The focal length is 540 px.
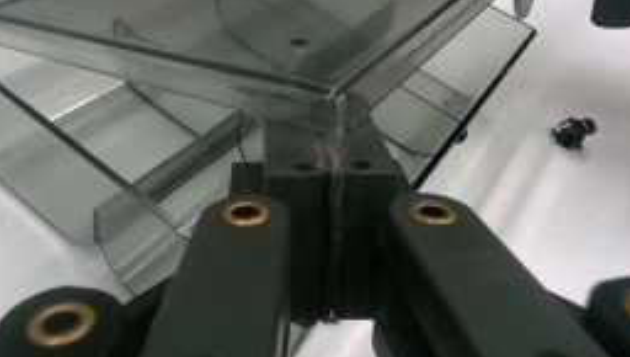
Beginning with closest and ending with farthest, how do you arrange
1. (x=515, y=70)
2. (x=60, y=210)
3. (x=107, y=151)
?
(x=60, y=210), (x=107, y=151), (x=515, y=70)

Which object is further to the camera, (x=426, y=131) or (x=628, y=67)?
(x=628, y=67)

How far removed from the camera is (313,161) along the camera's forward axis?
0.283 feet

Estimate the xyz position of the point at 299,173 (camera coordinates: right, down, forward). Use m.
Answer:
(-0.003, -0.001, 0.083)

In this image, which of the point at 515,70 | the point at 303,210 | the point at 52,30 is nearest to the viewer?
the point at 303,210

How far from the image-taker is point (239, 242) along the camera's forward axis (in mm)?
70

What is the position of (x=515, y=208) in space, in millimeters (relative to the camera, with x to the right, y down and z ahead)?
(80, 12, 220)

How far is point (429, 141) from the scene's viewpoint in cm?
23.1

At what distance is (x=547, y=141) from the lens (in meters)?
0.26

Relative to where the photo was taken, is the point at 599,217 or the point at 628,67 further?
the point at 628,67

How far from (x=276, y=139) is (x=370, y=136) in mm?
16

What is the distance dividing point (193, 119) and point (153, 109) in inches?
0.61

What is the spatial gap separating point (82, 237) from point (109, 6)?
65mm

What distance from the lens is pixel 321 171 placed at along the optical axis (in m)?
0.08

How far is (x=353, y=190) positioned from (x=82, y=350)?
45mm

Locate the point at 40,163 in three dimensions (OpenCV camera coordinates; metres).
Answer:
(-0.073, -0.004, 0.137)

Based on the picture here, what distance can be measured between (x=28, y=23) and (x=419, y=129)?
0.16 meters

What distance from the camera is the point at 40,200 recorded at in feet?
0.50

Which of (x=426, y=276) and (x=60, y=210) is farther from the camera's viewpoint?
(x=60, y=210)

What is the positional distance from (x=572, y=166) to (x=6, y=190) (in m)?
0.23

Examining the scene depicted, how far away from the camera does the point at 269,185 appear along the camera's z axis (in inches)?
3.28

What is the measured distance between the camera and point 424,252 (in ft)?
0.23

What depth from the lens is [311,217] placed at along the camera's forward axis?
0.276ft
